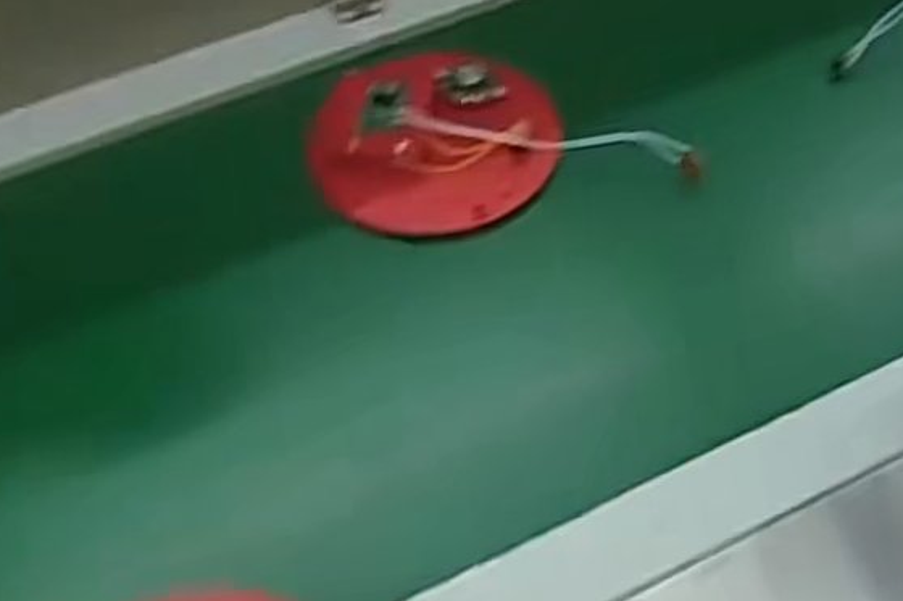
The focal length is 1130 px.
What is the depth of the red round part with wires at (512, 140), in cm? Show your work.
Edge pixels: (346, 220), (679, 140)
Physical size: about 17.2 cm
Size in pixels = sqrt((679 - 346)^2 + (220 - 140)^2) = 342 px
Distance = focal length * physical size / size in pixels = 1130 * 17.2 / 342 = 56.8 cm
